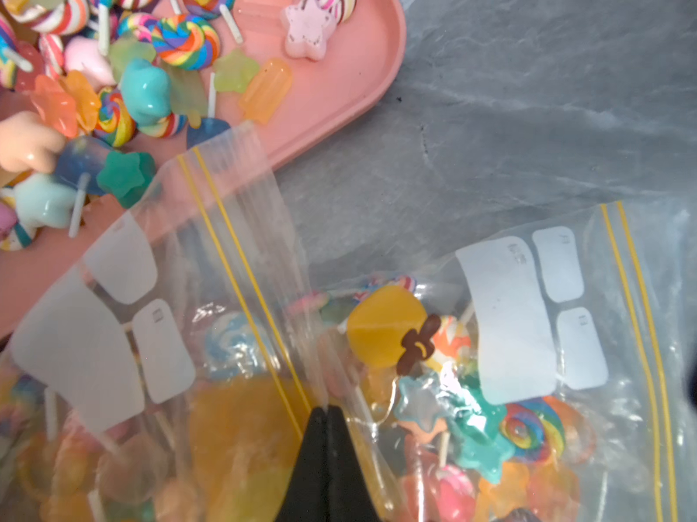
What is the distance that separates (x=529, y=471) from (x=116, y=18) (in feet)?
0.79

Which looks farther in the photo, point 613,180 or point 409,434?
point 613,180

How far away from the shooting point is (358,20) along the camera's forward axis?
13.2 cm

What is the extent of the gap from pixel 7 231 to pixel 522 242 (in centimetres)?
20.6

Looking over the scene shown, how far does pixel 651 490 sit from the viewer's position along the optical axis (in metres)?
0.12

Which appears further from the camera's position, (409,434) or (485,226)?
(485,226)

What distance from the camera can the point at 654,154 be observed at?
14.1 centimetres

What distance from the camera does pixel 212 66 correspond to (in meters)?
0.12

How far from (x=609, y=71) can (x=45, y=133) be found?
24.0cm

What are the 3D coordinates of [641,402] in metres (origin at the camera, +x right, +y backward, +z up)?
(0.110, -0.120, -0.050)

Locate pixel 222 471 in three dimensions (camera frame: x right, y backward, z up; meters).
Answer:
(-0.039, -0.088, -0.060)

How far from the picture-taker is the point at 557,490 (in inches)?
4.53

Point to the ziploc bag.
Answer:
(235, 252)

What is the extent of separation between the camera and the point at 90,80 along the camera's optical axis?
11.7 cm

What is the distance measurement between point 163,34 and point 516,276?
0.17 meters

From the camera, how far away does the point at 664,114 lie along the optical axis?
0.465 ft

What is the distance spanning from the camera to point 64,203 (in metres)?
0.11
